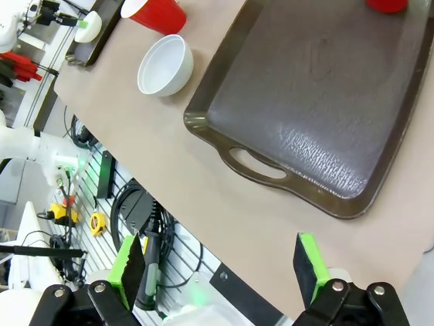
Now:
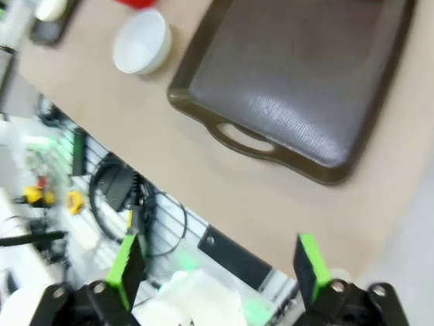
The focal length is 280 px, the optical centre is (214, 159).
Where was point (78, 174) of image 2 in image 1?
[103, 196]
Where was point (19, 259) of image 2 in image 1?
[39, 272]
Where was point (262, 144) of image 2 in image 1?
[275, 172]
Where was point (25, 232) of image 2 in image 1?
[47, 246]
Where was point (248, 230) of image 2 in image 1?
[255, 264]
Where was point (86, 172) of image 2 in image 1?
[111, 195]
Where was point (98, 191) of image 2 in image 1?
[120, 215]
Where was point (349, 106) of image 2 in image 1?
[370, 131]
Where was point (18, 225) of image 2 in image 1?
[41, 239]
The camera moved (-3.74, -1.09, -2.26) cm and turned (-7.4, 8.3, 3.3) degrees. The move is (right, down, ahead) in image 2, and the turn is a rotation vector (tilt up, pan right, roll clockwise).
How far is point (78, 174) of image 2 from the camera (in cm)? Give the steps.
Match in image 1: (103, 196)
Lens distortion: too large to triangulate
Estimated depth ≈ 76.6 cm
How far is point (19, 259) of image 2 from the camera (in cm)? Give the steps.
Match in image 1: (39, 272)
Lens distortion: too large to triangulate
Estimated depth ≈ 83.9 cm
